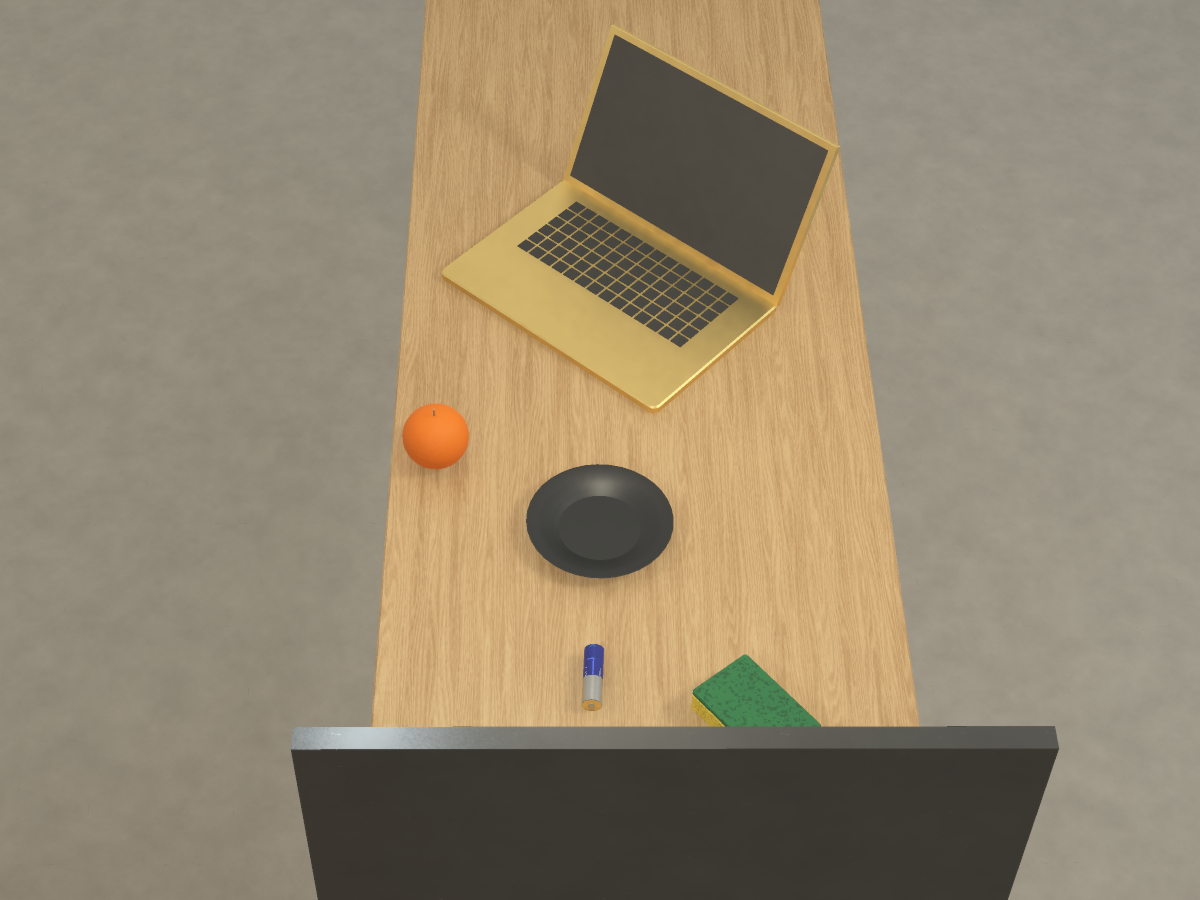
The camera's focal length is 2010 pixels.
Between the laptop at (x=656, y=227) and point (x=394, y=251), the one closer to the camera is the laptop at (x=656, y=227).
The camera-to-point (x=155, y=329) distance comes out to 3.68 m.
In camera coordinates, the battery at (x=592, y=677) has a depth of 2.06 m.
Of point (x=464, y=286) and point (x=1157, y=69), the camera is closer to point (x=464, y=286).
